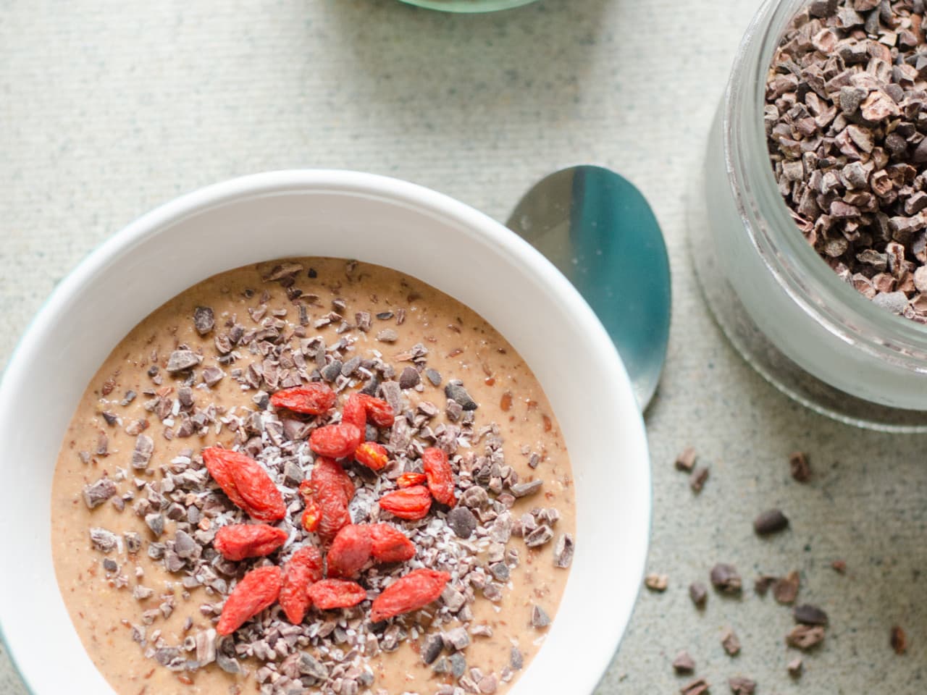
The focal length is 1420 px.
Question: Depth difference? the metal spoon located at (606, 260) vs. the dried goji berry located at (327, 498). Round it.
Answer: About 0.05 m.

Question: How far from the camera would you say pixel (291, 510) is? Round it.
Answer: About 0.30 m.

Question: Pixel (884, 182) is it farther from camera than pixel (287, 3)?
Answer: No.

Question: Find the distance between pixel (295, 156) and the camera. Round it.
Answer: About 0.35 m.

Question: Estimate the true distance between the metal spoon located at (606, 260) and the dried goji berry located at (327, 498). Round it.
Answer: About 0.10 m.

